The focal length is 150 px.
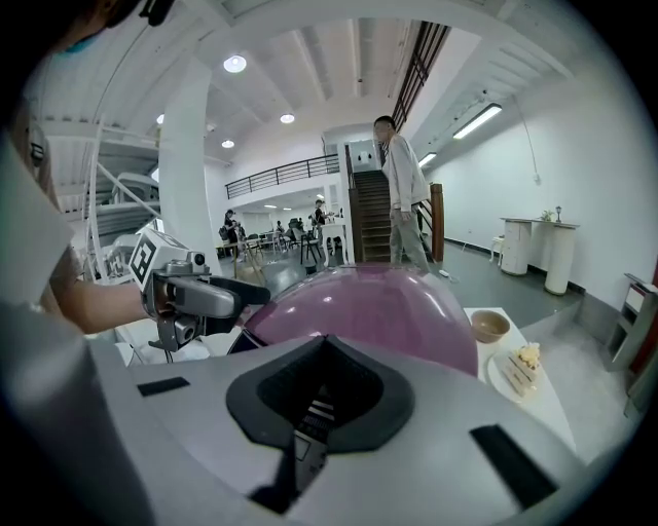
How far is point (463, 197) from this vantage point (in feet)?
9.136

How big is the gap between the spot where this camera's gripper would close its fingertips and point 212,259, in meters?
1.158

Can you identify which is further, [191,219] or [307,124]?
[307,124]

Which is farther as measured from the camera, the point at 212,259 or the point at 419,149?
the point at 419,149

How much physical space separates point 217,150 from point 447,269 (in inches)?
382.71

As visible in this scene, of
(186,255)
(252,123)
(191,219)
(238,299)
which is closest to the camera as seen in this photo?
(238,299)

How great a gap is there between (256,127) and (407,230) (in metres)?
8.342

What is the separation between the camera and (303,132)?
18.602 ft

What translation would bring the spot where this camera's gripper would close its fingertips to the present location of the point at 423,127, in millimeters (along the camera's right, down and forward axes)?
(1646, -2394, 1870)

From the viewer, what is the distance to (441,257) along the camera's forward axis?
230.9 centimetres

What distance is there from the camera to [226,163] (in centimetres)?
627.8

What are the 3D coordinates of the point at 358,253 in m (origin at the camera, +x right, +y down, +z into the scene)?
(0.473, -0.129, 2.536)

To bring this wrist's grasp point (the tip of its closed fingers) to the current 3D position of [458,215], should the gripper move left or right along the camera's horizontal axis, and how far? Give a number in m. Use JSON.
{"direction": "right", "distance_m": 3.173}

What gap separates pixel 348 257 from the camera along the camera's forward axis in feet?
9.158

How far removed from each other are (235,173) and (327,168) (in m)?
4.656

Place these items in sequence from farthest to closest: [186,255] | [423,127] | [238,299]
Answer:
[423,127], [186,255], [238,299]

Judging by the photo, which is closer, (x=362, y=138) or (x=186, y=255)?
(x=186, y=255)

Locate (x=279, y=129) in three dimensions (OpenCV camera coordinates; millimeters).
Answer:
(-2301, -5986, 5658)

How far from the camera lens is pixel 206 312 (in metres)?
0.123

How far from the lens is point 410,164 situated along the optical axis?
107.8cm

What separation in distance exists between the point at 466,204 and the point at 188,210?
4.547 m

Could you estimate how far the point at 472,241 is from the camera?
2.741 meters

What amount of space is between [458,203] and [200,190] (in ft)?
15.282

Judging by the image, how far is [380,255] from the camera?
2.709m

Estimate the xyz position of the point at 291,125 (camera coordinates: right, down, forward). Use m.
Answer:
(-1.712, -6.078, 5.570)

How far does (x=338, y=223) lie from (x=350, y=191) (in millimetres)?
580
